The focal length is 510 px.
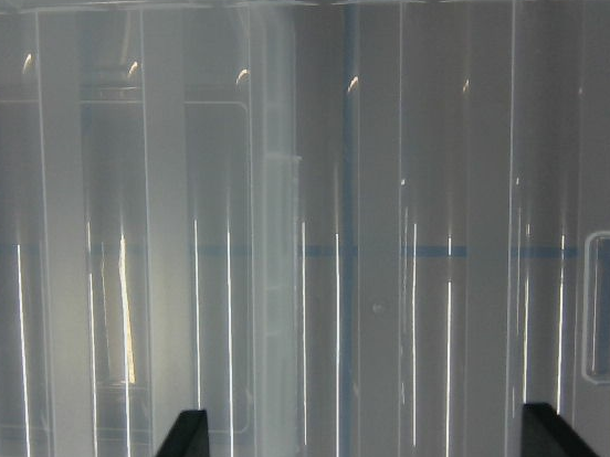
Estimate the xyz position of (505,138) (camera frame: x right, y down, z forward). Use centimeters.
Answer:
(18.4, -8.3, 46.5)

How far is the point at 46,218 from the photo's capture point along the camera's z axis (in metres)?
0.484

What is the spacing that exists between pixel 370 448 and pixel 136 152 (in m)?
0.354

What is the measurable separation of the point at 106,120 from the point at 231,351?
0.241m

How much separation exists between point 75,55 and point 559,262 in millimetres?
482

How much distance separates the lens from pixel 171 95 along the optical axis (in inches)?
18.60

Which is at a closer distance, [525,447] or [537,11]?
[525,447]

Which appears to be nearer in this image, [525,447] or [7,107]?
[525,447]

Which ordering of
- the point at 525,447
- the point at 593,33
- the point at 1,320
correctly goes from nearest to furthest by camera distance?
the point at 525,447 → the point at 593,33 → the point at 1,320

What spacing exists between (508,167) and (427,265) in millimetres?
117

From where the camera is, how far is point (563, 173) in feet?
1.526

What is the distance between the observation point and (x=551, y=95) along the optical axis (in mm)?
461

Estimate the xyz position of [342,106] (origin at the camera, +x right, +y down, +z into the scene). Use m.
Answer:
(0.034, -0.112, 0.469)

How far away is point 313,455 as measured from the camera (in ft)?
1.607

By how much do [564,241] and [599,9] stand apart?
212mm

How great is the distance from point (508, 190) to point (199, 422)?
0.405m

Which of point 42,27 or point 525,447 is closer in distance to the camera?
point 525,447

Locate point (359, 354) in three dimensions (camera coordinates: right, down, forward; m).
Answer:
(0.052, 0.120, 0.483)

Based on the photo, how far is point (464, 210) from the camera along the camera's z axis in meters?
0.471

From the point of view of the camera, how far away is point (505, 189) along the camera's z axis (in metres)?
0.468

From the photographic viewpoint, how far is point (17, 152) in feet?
1.577

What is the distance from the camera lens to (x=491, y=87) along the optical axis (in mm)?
463

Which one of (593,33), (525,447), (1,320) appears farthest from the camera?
(1,320)
